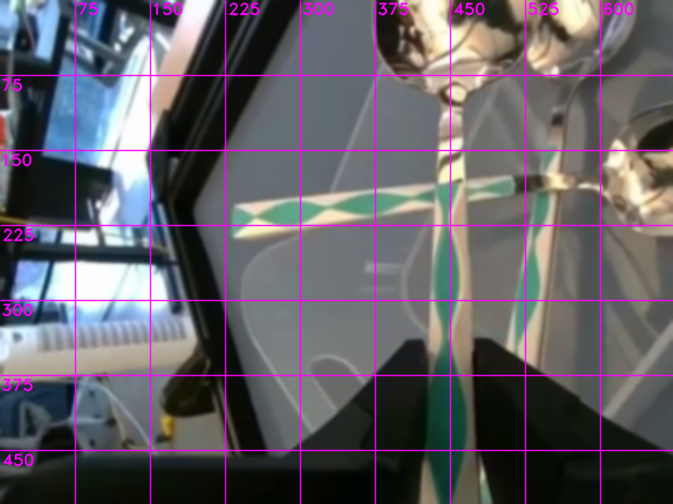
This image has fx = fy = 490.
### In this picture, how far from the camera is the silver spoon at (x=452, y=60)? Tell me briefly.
Estimated at 0.121 meters.

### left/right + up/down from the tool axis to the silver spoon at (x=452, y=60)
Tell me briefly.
0.003 meters right and 0.064 meters up should do it.

